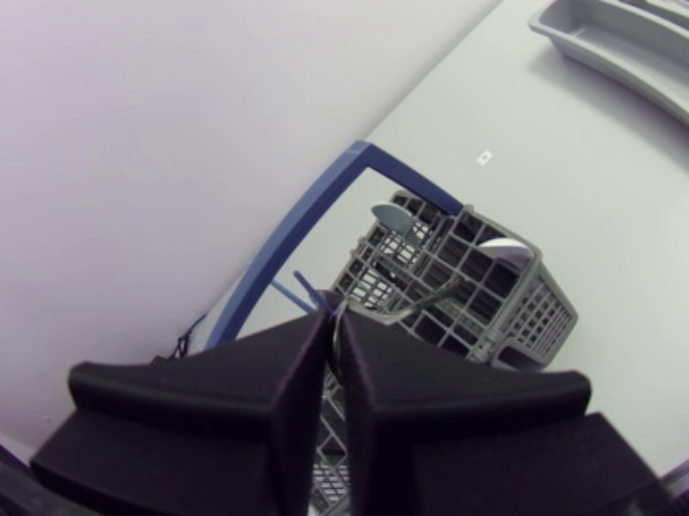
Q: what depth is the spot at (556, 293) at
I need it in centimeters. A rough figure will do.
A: 20cm.
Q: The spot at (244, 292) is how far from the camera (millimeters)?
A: 186mm.
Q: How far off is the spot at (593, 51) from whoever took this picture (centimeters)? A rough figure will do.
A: 25cm.
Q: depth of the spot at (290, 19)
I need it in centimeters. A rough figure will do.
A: 48cm.
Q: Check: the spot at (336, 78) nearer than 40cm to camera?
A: No.
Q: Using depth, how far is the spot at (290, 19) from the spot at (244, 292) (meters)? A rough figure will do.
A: 0.49m.
